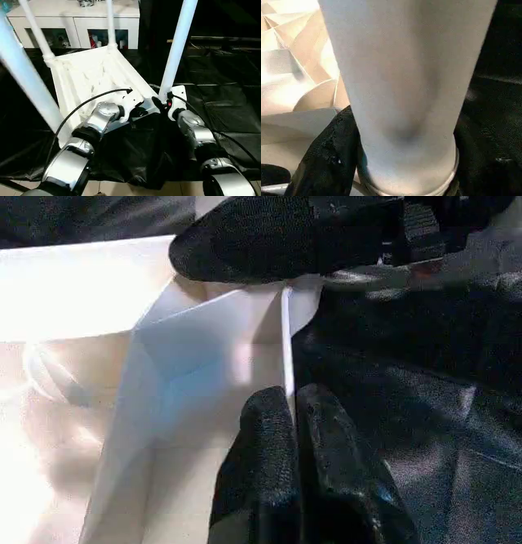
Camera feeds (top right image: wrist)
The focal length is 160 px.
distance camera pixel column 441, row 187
Close to 75 mm.
